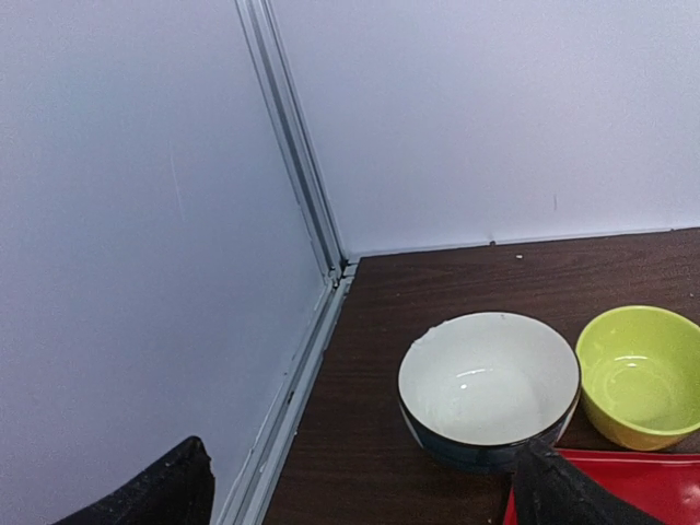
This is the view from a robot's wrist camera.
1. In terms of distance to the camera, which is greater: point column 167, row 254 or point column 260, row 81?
Point column 260, row 81
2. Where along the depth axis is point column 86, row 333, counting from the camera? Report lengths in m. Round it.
0.17 meters
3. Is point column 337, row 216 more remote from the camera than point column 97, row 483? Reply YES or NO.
YES
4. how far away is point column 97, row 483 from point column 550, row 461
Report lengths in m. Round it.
0.23 meters
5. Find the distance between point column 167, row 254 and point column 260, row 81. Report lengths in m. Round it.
0.25 meters
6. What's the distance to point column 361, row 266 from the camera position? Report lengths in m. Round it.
0.47 meters
